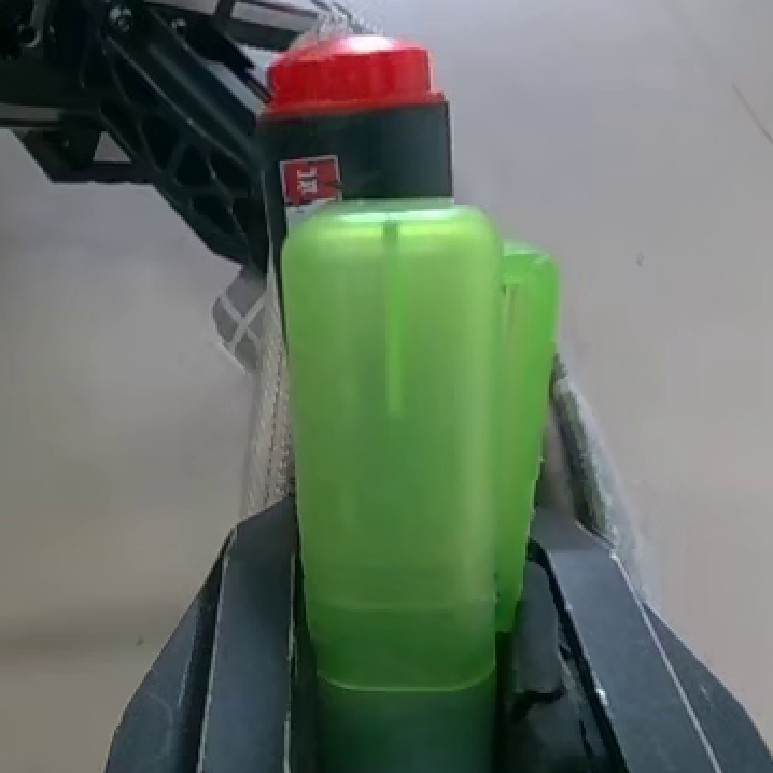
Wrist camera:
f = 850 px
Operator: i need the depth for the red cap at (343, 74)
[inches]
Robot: About 3.2in
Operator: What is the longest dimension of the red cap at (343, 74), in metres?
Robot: About 0.016m
